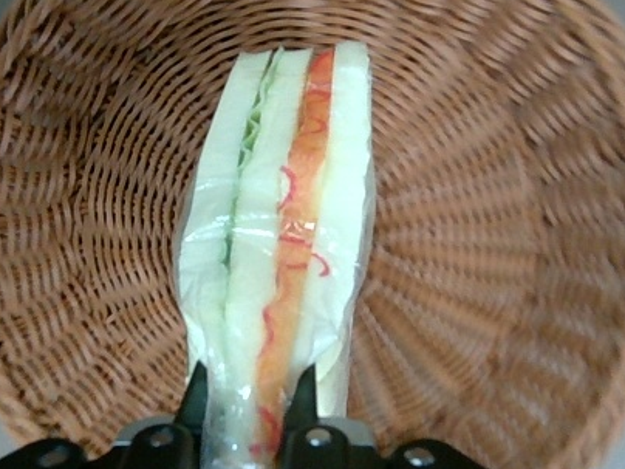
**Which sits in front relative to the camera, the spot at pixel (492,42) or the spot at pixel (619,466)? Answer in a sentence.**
Of the spot at pixel (619,466) and the spot at pixel (492,42), the one nearer the lens is the spot at pixel (492,42).

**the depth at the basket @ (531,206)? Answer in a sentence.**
The camera is separated from the basket @ (531,206) by 26.4 cm.

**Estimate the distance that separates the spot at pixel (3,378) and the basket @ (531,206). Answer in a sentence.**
A straight line from the spot at pixel (3,378) to the basket @ (531,206) would be 23.8 cm long.

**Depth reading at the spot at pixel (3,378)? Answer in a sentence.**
Seen from the camera, the spot at pixel (3,378) lies at a depth of 25.3 cm.

